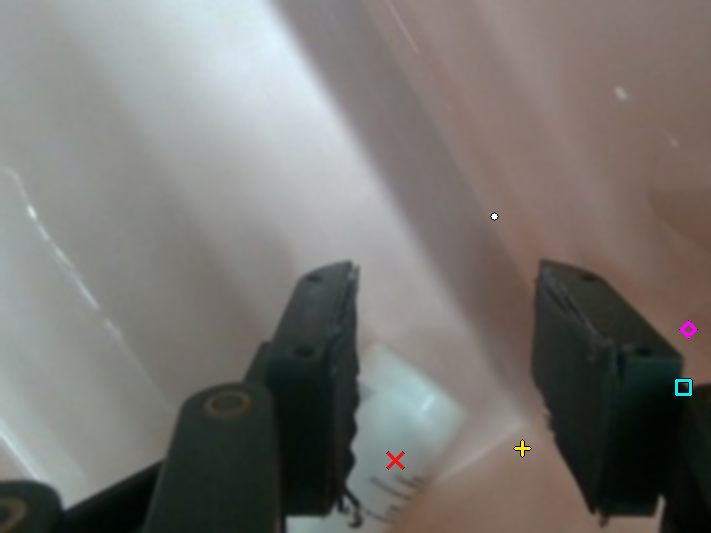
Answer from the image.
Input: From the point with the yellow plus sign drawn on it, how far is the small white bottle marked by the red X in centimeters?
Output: about 4.4 cm
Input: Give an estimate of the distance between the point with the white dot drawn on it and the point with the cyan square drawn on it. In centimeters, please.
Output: about 9.1 cm
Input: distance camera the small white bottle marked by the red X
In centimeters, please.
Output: about 14.8 cm
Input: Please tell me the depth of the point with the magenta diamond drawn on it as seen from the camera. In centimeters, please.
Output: about 16.3 cm
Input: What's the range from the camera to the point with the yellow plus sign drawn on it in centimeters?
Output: about 16.6 cm
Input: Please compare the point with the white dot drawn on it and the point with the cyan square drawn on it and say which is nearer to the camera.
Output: the point with the cyan square drawn on it
